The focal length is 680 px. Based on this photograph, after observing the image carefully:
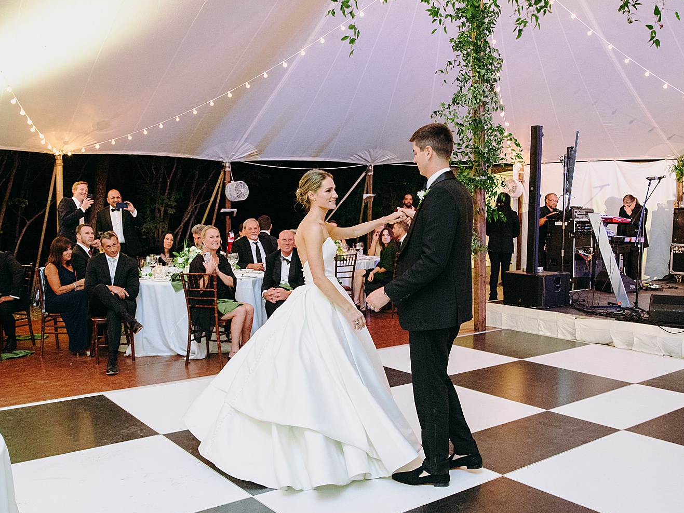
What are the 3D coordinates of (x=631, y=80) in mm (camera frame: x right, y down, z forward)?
(3735, -2270, 8714)

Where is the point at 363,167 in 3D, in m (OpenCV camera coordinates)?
(0.51, -2.12, 16.20)

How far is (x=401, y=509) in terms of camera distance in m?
2.79

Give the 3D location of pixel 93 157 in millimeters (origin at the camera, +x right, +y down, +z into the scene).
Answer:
(-4608, -1834, 12730)

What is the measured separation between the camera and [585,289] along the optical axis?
9.30 meters

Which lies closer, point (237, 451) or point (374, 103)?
point (237, 451)

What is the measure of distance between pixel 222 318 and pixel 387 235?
10.4 ft

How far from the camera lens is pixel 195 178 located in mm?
14163

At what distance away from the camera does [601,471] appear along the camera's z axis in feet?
10.5

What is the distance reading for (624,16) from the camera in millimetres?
7475

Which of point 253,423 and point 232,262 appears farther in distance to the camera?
point 232,262

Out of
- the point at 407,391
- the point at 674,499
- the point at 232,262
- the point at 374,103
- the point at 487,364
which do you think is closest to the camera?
the point at 674,499

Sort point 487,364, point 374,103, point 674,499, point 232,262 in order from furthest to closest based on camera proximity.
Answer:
point 374,103, point 232,262, point 487,364, point 674,499

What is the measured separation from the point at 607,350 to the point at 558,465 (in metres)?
3.08

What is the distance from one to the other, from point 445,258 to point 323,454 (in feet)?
3.24

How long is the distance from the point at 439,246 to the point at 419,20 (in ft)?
19.3

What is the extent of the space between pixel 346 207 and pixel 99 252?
8.53 metres

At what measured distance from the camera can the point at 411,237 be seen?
2.98 metres

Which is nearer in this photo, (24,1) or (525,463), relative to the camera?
(525,463)

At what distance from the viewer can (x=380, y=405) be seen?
3145 millimetres

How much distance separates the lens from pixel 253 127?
9920 millimetres

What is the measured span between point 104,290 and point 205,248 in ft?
3.00

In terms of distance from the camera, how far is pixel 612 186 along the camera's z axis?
37.3ft
